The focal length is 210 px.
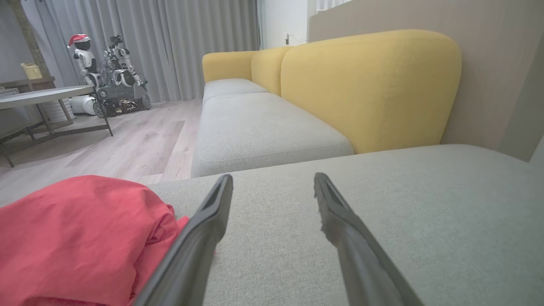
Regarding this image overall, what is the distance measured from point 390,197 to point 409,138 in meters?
0.46

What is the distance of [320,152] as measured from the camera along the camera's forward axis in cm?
69.1

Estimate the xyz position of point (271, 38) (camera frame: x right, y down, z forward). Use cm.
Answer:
(-0.6, -162.1, 268.2)

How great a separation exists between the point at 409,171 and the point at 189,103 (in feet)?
10.52

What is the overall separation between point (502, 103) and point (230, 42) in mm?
3474

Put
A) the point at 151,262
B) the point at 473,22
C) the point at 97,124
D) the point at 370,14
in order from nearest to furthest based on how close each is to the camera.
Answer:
the point at 151,262 < the point at 473,22 < the point at 370,14 < the point at 97,124

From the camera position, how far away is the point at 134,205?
23.0 centimetres

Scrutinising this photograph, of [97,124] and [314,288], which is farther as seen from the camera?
[97,124]

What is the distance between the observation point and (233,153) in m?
0.65

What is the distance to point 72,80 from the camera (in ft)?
9.58

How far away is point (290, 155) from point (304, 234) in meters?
0.40

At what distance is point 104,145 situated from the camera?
1.71m

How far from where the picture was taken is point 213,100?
1340 mm

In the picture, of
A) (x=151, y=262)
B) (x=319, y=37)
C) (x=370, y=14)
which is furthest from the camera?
(x=319, y=37)

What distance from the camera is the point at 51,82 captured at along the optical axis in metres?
2.13

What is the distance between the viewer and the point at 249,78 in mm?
2690

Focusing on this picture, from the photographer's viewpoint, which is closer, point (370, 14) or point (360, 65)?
point (360, 65)

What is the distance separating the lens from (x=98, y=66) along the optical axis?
9.349 feet

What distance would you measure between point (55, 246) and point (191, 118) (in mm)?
2392

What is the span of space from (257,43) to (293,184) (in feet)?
11.74

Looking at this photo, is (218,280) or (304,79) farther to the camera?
(304,79)

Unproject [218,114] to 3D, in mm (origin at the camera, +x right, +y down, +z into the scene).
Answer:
(-257, -231, 996)

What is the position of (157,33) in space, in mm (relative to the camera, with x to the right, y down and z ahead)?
(-1692, -1901, 2981)
